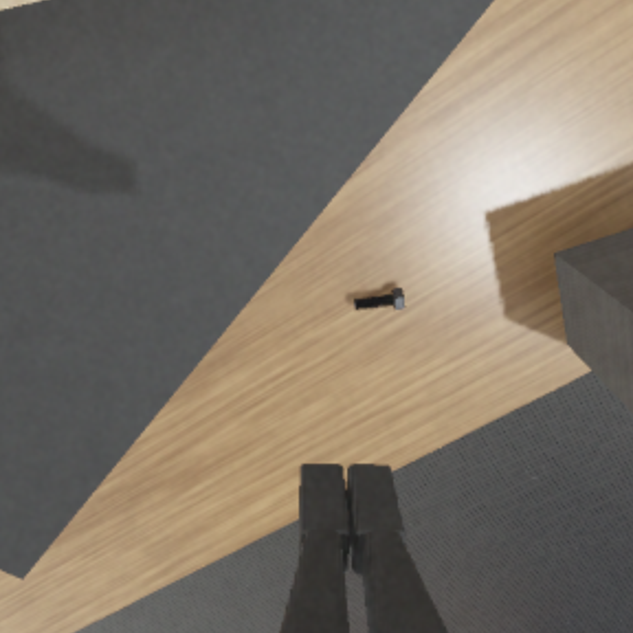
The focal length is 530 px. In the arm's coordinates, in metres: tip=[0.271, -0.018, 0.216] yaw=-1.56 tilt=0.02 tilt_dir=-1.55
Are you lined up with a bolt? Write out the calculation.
Bolt: at (381, 302)
Where the gripper would land: (314, 257)
Offset right in the image ≈ 0.030 m
Offset up in the image ≈ -0.018 m
Image right, in the arm's axes = (cos(yaw), sin(yaw)) = (cos(-1.56), sin(-1.56)) = (0.011, -1.000)
Image up, in the arm's axes = (-sin(yaw), cos(yaw)) = (1.000, 0.011)
Move = offset right · image right + offset up · image up = 0.030 · (0.011, -1.000) + (-0.018) · (1.000, 0.011) = (-0.018, -0.030) m
Goal = tip + move = (0.271, -0.018) + (-0.018, -0.030) = (0.253, -0.048) m
Distance to move = √((-0.018)² + (-0.030)²) = 0.035 m
Lined up (within 0.02 m)? 0.035 ≥ 0.02, so no
